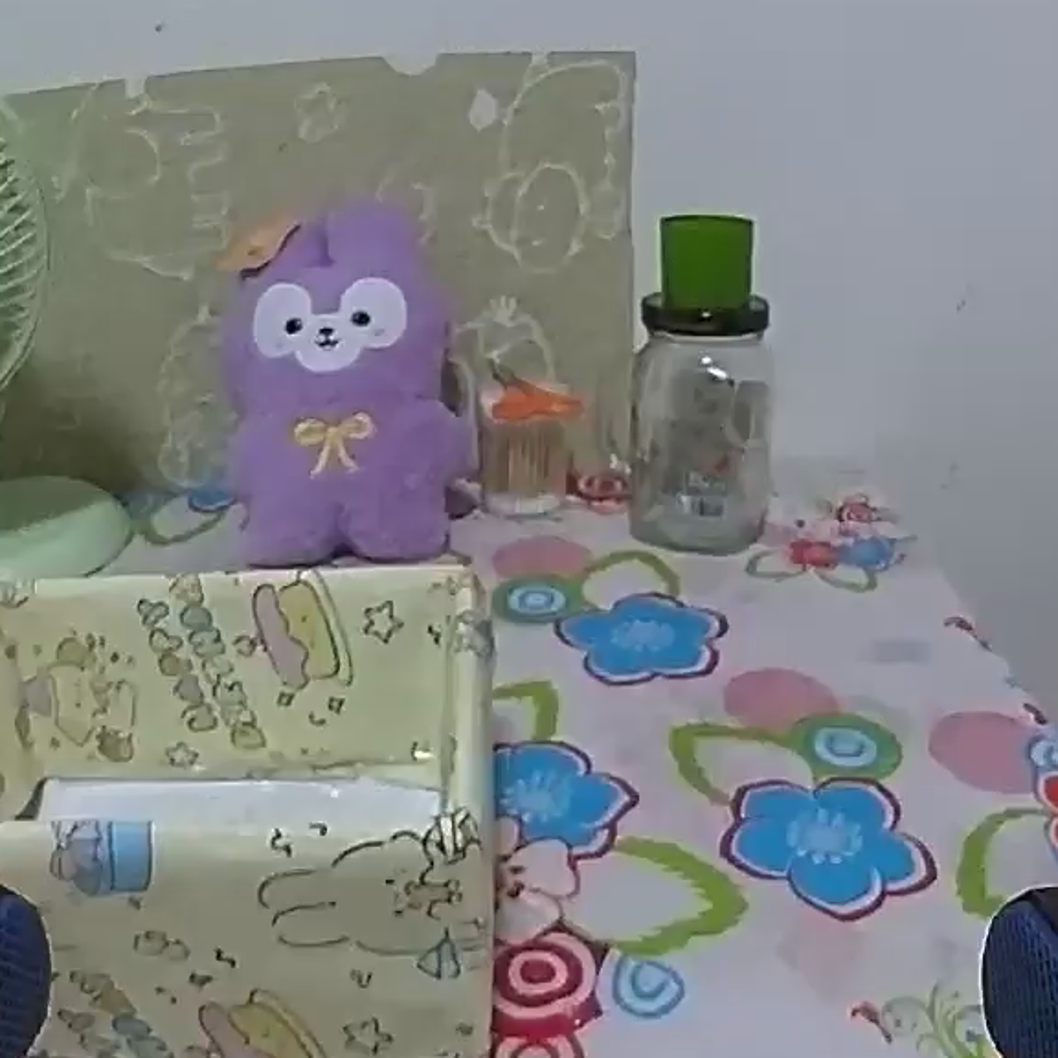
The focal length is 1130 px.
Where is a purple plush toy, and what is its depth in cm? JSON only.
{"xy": [342, 454], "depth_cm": 62.5}
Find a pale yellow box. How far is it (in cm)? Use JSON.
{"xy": [322, 935], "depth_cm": 28.2}
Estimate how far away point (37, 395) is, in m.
0.745
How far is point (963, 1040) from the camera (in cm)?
31.4
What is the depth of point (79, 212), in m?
0.694
